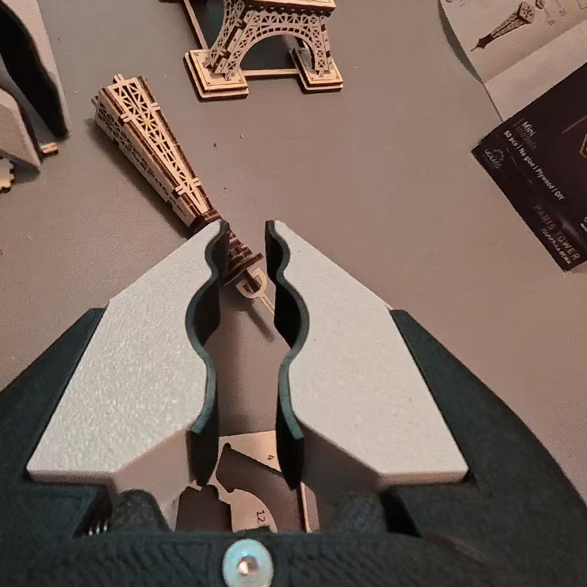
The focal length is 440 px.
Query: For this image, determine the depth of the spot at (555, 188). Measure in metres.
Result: 0.264m
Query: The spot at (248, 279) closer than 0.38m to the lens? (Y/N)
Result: Y
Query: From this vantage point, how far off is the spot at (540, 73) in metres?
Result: 0.280m
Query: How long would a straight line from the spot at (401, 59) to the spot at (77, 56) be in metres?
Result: 0.190m
